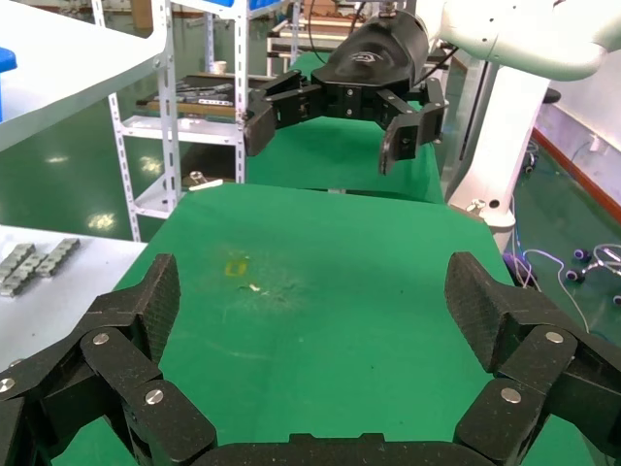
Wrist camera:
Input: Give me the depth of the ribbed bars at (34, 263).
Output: ~78 centimetres
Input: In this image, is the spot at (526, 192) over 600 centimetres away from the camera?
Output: Nope
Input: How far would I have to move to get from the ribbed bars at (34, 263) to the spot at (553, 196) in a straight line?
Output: ~327 centimetres
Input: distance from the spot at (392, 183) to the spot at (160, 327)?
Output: ~140 centimetres
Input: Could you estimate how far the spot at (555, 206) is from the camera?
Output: ~299 centimetres
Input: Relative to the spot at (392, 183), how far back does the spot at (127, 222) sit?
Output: ~83 centimetres
